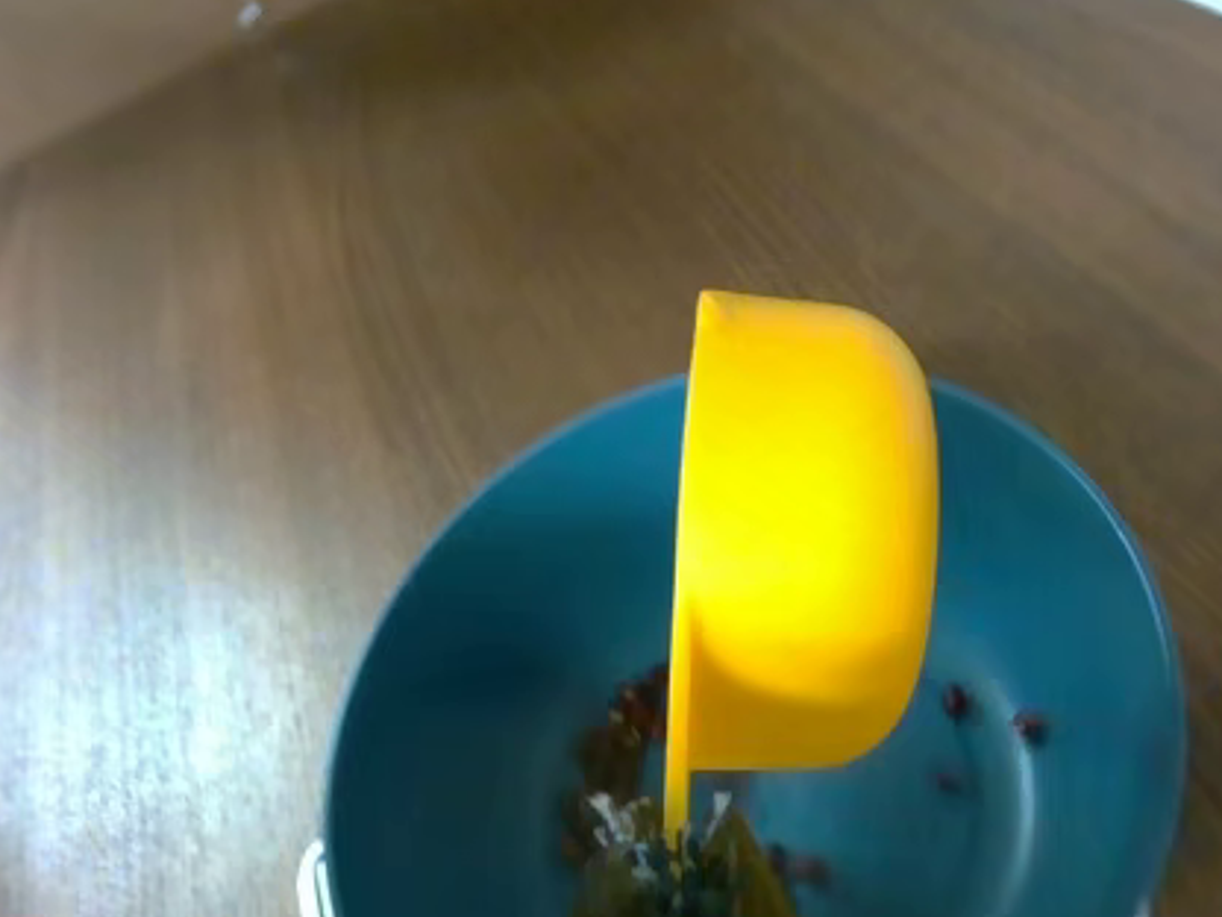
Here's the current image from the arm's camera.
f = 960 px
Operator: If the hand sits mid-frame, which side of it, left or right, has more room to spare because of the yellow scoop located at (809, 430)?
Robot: Left
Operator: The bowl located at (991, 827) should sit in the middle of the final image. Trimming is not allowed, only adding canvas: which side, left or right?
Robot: Right
